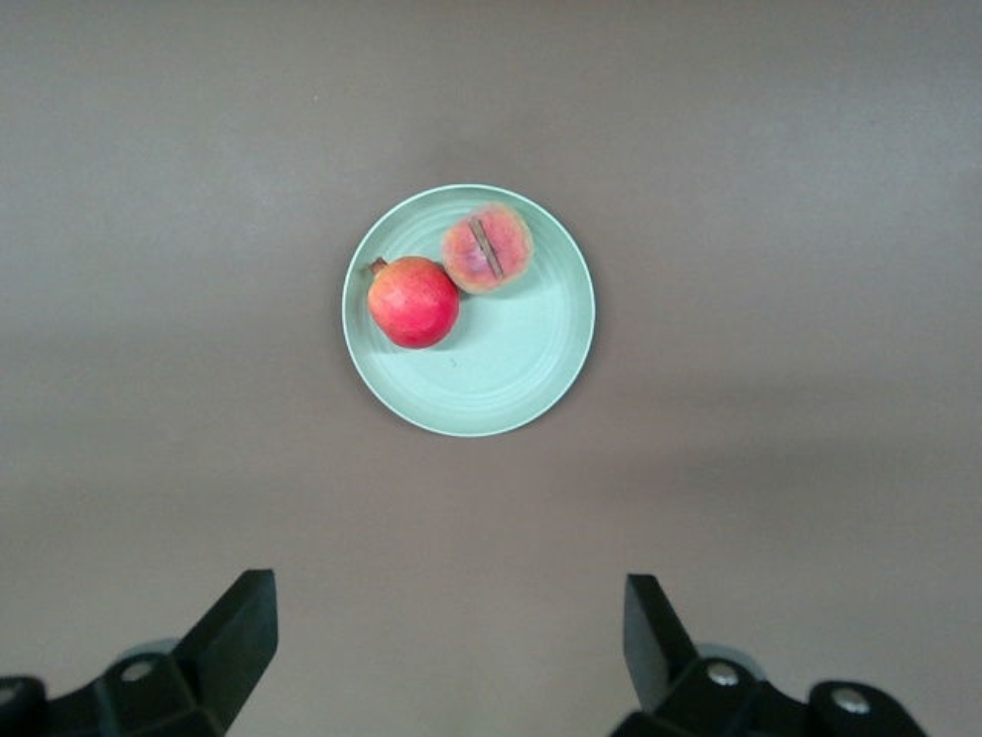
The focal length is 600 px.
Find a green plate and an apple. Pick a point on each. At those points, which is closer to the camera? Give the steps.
Green plate: pixel (507, 370), depth ≈ 56.2 cm
Apple: pixel (411, 301), depth ≈ 48.0 cm
Depths: 48.0 < 56.2
Closer to the camera: apple
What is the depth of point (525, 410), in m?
0.55
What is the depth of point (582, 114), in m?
0.53
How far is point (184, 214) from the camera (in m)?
0.55
